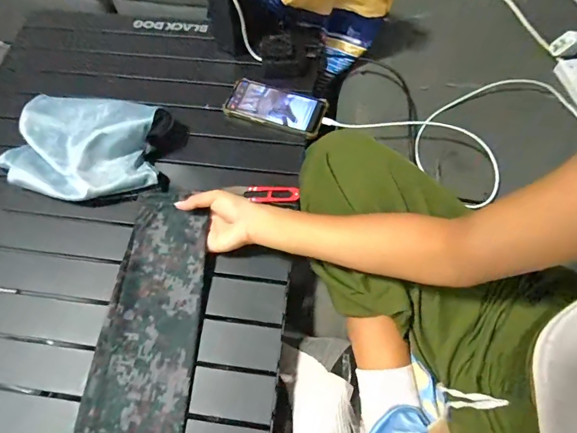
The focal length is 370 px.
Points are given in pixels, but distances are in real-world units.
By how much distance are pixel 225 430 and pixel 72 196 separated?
38.5cm

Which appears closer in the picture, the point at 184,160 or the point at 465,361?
the point at 465,361

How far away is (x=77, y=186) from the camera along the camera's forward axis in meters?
0.52

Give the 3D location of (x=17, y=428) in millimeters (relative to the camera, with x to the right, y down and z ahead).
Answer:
(-314, 245, 398)

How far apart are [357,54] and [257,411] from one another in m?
0.64

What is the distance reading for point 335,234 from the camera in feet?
1.40

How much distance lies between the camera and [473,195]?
1.960 feet

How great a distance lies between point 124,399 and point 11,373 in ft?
0.50

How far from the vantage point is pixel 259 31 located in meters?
0.65

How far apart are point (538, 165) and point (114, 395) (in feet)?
2.65

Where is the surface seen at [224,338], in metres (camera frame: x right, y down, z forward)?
(-0.083, 0.157, 0.459)

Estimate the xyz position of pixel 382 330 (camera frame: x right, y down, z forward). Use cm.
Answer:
(12.5, 15.3, 48.8)

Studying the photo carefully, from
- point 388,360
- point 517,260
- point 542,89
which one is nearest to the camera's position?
point 517,260

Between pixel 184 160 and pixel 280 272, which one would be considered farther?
pixel 184 160

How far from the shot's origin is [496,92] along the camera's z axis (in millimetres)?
694

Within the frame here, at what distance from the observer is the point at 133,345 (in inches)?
17.35

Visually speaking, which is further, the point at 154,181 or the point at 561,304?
the point at 154,181

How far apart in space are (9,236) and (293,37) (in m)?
0.58

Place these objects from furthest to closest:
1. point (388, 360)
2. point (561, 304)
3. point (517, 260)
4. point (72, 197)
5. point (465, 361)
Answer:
point (72, 197) > point (388, 360) > point (465, 361) > point (561, 304) > point (517, 260)

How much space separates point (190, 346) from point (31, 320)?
21.9cm

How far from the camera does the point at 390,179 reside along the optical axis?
0.47 metres

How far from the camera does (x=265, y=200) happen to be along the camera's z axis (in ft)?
1.78

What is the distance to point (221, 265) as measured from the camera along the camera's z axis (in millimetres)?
503
